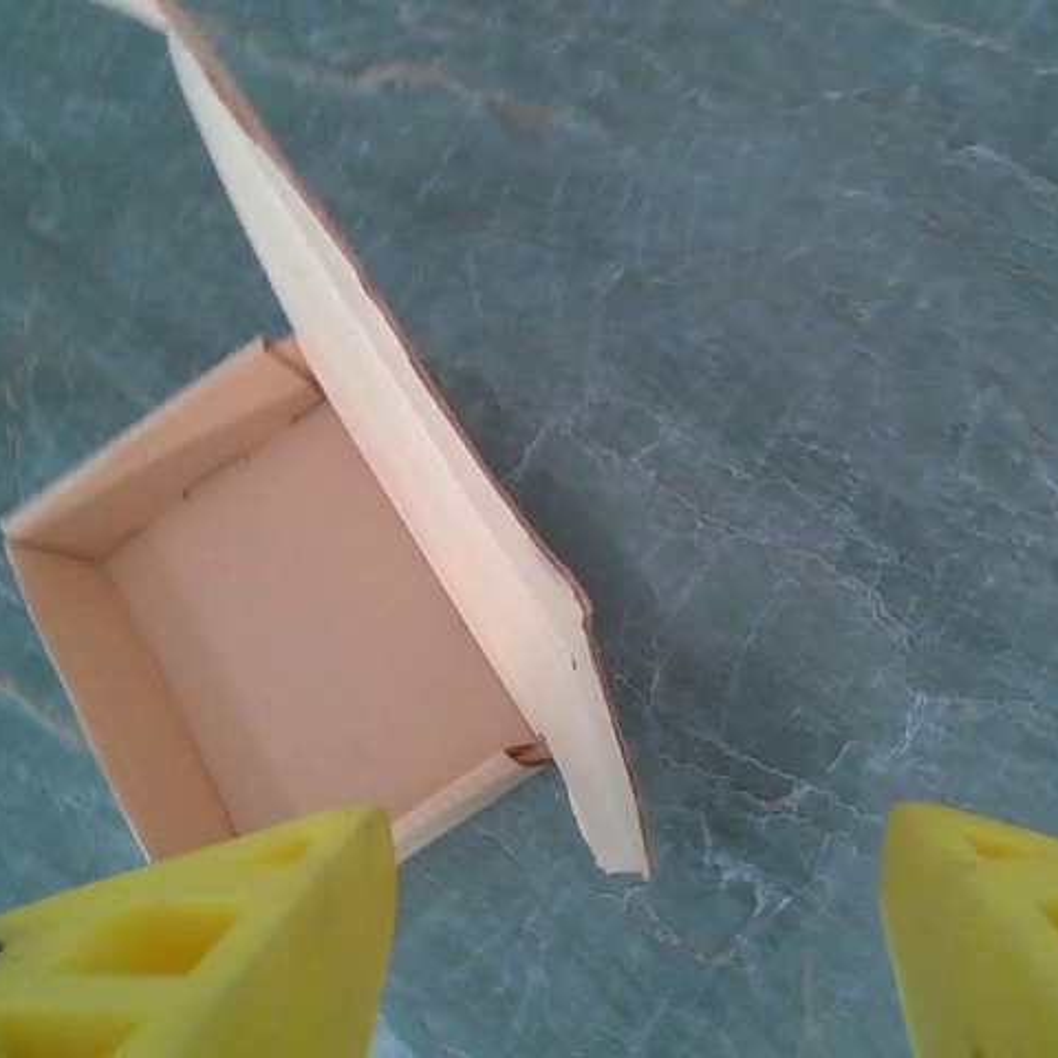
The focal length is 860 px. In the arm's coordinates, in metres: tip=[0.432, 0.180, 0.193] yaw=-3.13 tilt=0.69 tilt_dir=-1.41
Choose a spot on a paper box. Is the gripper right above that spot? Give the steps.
Paper box: at (298, 607)
Spot straight below the gripper: (704, 763)
Offset right in the image ≈ -0.133 m
Offset up in the image ≈ 0.050 m
Image right, in the arm's axes = (cos(yaw), sin(yaw)) = (cos(-3.13), sin(-3.13)) = (-1.000, -0.012)
Image up, in the arm's axes = (-sin(yaw), cos(yaw)) = (0.012, -1.000)
Move = offset right × image right + offset up × image up = -0.133 × (-1.000, -0.012) + 0.050 × (0.012, -1.000) = (0.134, -0.048) m
Target = tip + move = (0.432, 0.180) + (0.134, -0.048) = (0.566, 0.132) m
Length of the move = √(0.134² + (-0.048)²) = 0.142 m
Lined up (within 0.02 m)? 0.142 ≥ 0.02, so no
